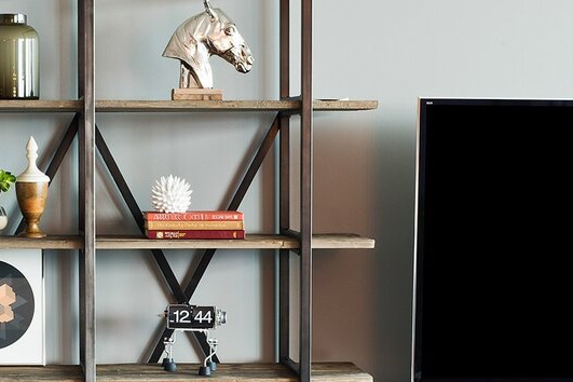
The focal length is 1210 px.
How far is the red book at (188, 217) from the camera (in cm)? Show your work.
Opposite edges: (144, 216), (243, 216)
Real size ≈ 30.9 cm
Apparent size = 243 - 144 = 99 px
Distance = focal length · real size / apparent size = 1210 · 30.9 / 99 = 377.7 cm
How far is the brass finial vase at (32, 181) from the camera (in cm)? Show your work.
Opposite edges: (35, 139), (25, 235)
Real size ≈ 30.3 cm
Apparent size = √((35 - 25)² + (235 - 139)²) = 97 px
Distance = focal length · real size / apparent size = 1210 · 30.3 / 97 = 378.0 cm
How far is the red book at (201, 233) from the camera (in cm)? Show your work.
Opposite edges: (146, 234), (245, 234)
Real size ≈ 30.9 cm
Apparent size = 245 - 146 = 99 px
Distance = focal length · real size / apparent size = 1210 · 30.9 / 99 = 377.7 cm
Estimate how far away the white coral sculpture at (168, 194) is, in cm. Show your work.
Opposite edges: (150, 194), (192, 194)
Real size ≈ 13.0 cm
Apparent size = 192 - 150 = 42 px
Distance = focal length · real size / apparent size = 1210 · 13.0 / 42 = 374.5 cm
